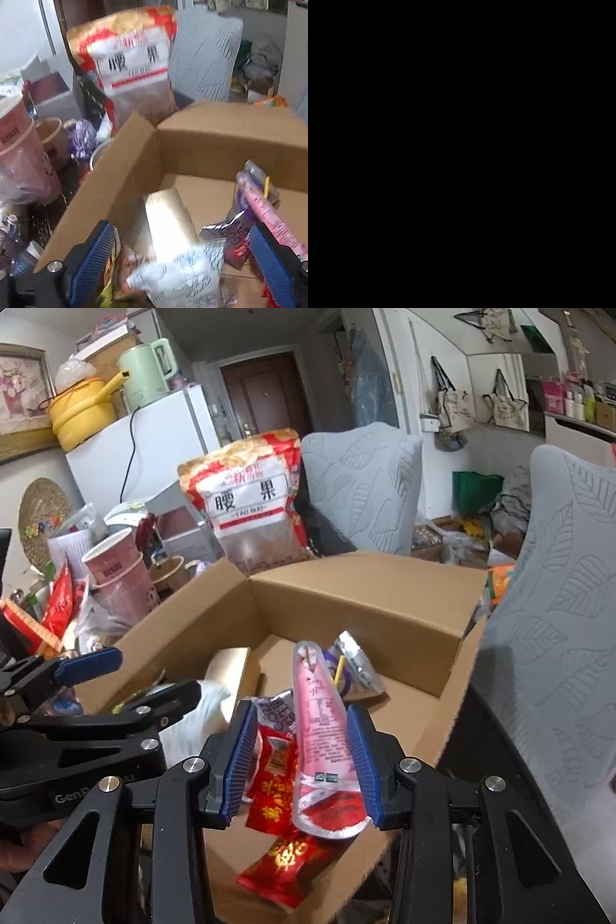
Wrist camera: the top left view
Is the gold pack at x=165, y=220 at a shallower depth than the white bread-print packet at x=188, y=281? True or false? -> false
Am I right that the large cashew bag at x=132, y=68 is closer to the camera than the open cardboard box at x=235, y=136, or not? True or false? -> false
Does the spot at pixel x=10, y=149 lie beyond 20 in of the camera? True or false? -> false
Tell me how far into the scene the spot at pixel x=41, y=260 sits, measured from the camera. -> 0.130 m
